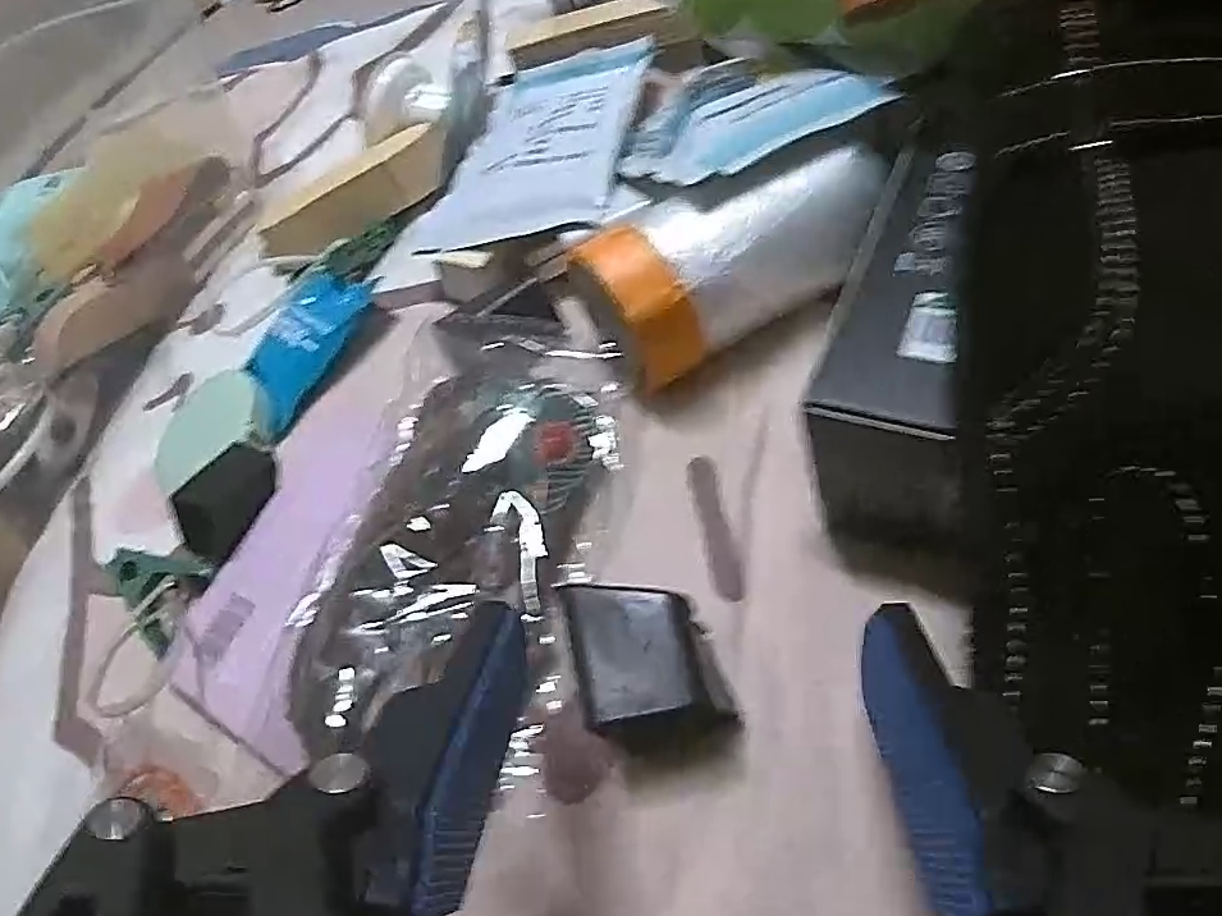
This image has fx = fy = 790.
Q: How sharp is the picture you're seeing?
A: It's rather blurry, with small details and printed text smeared.
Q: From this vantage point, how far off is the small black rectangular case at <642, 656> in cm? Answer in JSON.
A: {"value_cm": 13.1}
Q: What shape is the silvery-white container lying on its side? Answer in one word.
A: Cylindrical
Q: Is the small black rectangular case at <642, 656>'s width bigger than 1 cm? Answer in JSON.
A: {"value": true}
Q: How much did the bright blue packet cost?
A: Can't tell from the photo.
